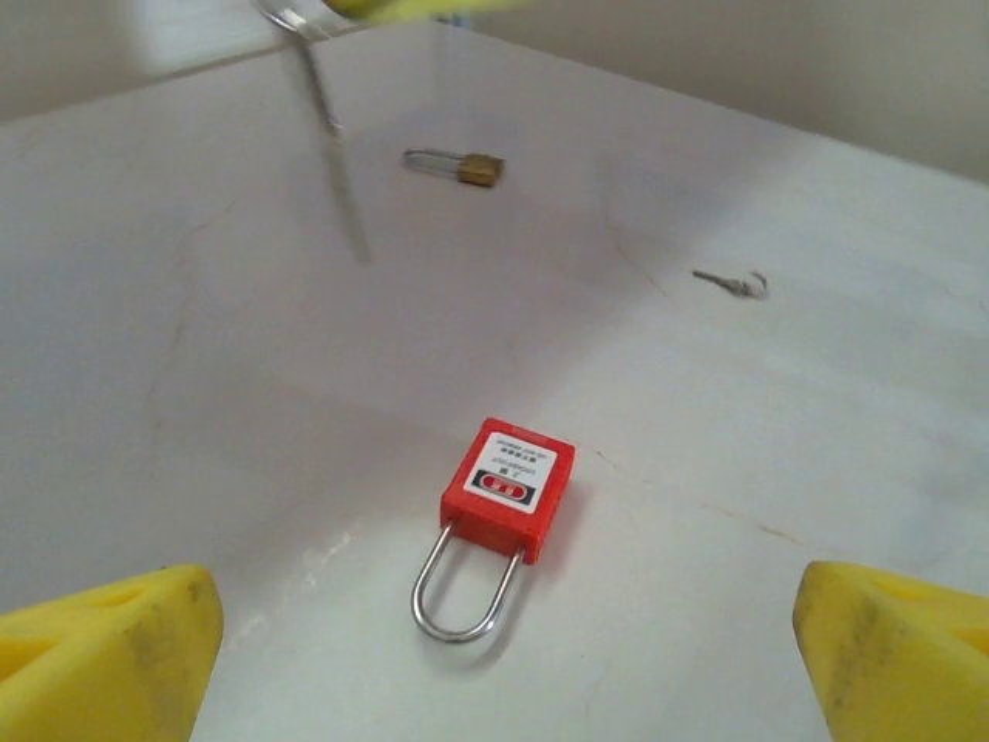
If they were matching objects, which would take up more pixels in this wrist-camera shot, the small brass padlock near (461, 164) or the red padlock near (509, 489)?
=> the red padlock
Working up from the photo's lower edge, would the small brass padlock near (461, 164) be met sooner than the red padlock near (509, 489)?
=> no
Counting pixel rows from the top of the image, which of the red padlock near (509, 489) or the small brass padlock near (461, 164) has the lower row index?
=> the small brass padlock
